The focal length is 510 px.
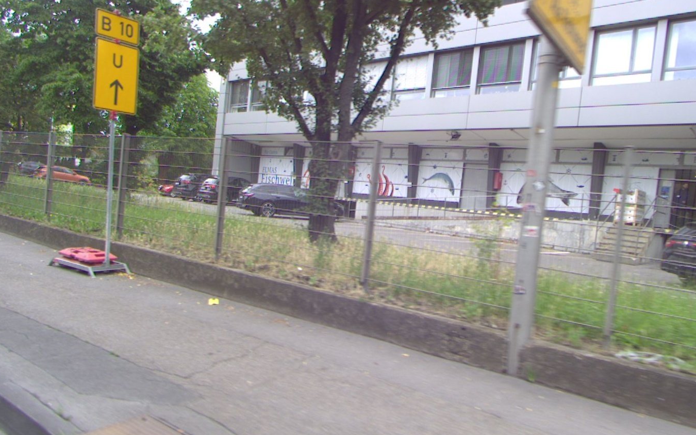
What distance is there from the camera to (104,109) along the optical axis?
7.36 metres

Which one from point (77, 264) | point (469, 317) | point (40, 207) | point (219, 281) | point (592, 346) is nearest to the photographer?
point (592, 346)

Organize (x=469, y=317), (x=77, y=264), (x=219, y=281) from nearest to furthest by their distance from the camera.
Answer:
(x=469, y=317) < (x=219, y=281) < (x=77, y=264)

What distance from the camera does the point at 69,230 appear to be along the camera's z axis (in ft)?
31.4

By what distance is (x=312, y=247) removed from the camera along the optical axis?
7041mm

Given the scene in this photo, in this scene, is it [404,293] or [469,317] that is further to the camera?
[404,293]

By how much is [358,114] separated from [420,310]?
416cm

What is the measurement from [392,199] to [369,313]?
23.4 m

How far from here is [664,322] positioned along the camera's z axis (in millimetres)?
4194

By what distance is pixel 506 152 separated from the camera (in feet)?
76.8

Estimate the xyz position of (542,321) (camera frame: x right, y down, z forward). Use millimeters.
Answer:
(1778, 913, 4457)

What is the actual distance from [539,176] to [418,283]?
1.98 meters

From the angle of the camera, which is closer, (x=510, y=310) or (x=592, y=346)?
(x=592, y=346)

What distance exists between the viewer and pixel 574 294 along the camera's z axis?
4.86 metres

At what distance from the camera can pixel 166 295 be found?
6.68 metres

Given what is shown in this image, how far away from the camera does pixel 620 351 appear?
12.7ft

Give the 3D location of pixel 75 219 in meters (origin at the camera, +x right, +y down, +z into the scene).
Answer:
(-4.86, 0.05, 9.78)

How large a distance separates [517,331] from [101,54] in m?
6.37

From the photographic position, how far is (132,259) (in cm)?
791

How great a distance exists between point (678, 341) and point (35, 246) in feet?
33.4

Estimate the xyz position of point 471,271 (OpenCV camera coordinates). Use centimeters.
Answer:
(148, 62, 595)

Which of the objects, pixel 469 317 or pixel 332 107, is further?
pixel 332 107

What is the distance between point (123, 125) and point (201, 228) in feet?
28.5
